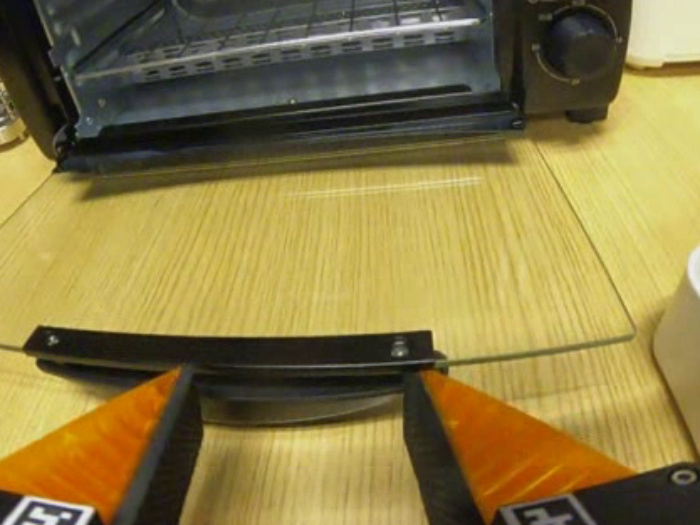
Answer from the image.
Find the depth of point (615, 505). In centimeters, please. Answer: about 7.6 centimeters
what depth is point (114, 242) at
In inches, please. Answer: about 9.8 inches
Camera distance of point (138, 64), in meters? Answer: about 0.285 meters
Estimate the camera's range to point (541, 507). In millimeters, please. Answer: about 80 millimeters
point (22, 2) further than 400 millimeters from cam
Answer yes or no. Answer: no
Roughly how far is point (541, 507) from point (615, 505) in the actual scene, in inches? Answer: about 0.5 inches
